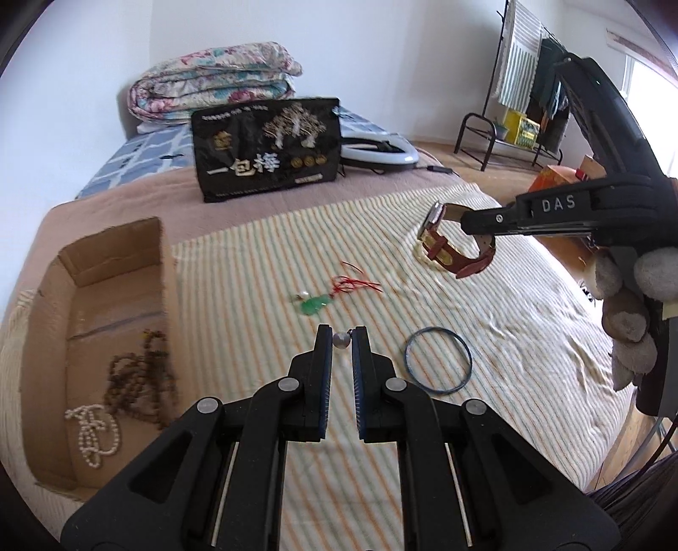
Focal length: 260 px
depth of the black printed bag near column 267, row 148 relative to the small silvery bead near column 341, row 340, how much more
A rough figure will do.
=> Around 240 mm
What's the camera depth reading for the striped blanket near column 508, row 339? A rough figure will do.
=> Around 236 mm
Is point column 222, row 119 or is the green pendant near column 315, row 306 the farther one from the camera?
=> Point column 222, row 119
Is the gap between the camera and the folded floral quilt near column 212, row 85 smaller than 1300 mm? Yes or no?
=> Yes
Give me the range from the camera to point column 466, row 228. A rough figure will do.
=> Around 177 mm
